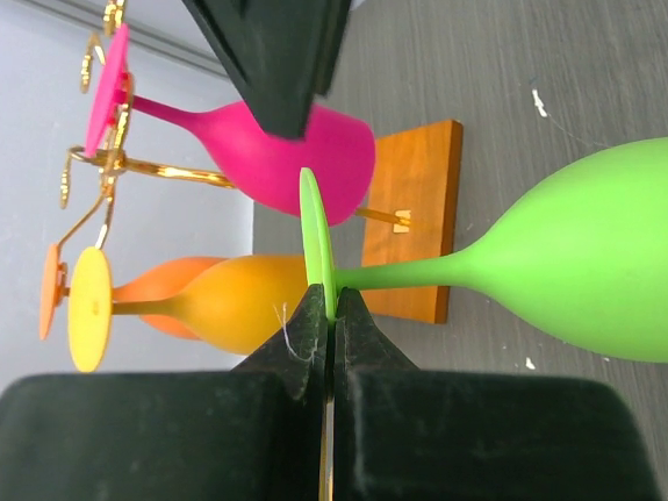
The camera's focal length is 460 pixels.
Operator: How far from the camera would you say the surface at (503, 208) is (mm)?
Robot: Estimated at 429 millimeters.
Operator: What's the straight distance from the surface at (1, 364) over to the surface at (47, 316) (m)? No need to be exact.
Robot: Roughly 0.35 meters.
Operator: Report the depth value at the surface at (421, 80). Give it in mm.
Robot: I'd estimate 540 millimeters.
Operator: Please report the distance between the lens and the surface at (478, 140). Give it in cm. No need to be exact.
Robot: It's about 46 centimeters away.
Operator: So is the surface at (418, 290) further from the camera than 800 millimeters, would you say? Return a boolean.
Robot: False
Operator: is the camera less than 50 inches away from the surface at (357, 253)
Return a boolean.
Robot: True
